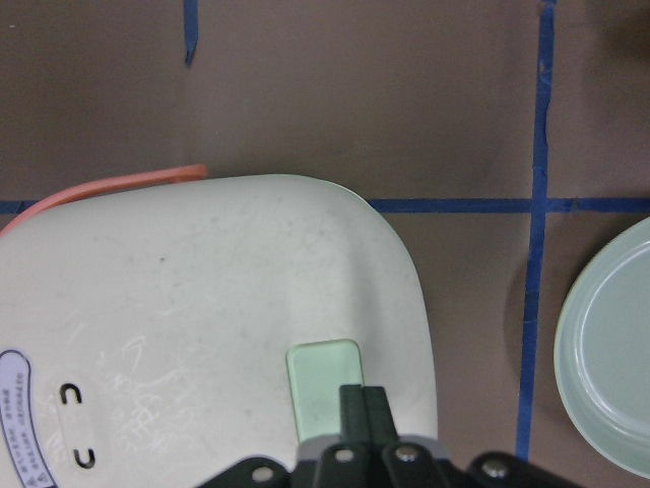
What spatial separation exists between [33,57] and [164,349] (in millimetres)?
294

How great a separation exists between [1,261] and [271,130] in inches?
8.00

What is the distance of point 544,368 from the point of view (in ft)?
1.145

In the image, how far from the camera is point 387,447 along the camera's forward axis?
11.7 cm

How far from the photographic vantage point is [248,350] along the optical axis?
0.164 metres

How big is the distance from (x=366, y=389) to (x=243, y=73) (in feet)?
0.839

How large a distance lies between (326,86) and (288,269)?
0.678 feet

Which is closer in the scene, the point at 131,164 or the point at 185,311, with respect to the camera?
the point at 185,311

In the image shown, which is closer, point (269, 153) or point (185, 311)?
point (185, 311)

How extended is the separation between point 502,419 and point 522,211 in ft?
0.519

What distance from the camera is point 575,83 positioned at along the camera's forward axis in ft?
1.046

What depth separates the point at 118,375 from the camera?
16.7 cm

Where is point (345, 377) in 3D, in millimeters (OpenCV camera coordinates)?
(5, 48, 165)

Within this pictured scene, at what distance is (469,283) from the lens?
34.4cm

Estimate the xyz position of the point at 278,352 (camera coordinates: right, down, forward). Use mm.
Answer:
(-18, 39, 164)

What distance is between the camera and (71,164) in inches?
13.83

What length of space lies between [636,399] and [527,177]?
18.0cm

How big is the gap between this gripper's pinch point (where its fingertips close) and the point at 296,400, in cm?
2.4

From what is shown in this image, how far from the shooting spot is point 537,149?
0.327 m

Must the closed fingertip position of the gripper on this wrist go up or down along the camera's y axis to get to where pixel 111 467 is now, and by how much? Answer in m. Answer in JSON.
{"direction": "down", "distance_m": 0.024}

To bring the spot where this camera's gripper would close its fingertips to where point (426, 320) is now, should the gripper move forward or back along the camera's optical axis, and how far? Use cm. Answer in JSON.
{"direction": "forward", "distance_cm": 2.1}

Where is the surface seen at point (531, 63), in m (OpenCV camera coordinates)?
(0.136, -0.121, 0.319)

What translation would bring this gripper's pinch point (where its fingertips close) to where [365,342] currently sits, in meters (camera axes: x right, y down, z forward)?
(0.001, -0.025, 0.005)

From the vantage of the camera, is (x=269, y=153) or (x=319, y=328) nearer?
(x=319, y=328)

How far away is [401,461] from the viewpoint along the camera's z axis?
0.364 feet
